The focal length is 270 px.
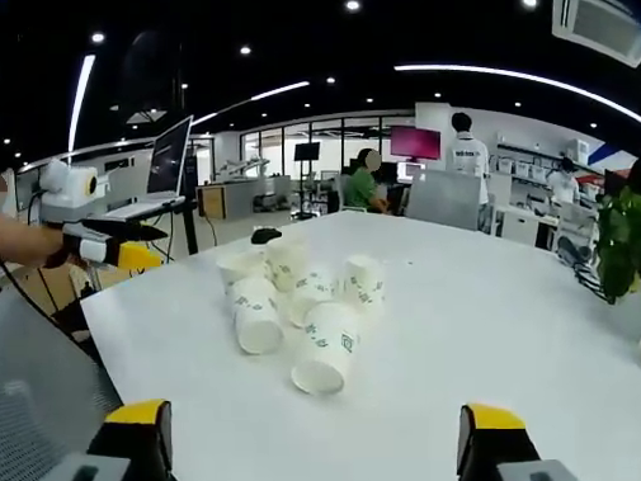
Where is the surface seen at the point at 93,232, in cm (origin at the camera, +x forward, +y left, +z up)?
(22.0, 25.2, 2.0)

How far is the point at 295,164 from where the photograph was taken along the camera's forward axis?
564.2cm

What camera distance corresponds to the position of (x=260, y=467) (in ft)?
0.498

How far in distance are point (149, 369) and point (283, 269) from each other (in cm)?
27.3

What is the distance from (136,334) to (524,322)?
64.2 cm

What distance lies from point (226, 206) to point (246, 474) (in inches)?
200.66

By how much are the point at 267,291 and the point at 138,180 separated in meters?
6.365

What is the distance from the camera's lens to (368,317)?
1.210 ft

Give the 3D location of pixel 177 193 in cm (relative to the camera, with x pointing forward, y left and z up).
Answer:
(66.7, 39.8, 14.3)

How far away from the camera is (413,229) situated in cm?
101.5

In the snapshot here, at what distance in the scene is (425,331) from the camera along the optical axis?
0.346m

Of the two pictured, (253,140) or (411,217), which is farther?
(253,140)

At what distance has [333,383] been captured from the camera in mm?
227

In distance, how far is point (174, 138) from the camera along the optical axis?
0.717 metres

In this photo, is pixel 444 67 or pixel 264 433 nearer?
pixel 264 433

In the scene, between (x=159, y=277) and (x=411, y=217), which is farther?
(x=411, y=217)

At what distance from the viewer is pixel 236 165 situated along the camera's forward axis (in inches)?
208.97
